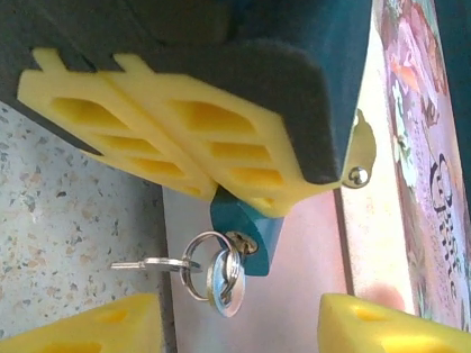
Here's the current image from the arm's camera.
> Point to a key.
column 227, row 284
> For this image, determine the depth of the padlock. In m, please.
0.094 meters
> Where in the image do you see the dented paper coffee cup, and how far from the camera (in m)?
not in this picture
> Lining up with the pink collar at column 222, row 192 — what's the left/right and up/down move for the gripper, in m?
pink collar not visible
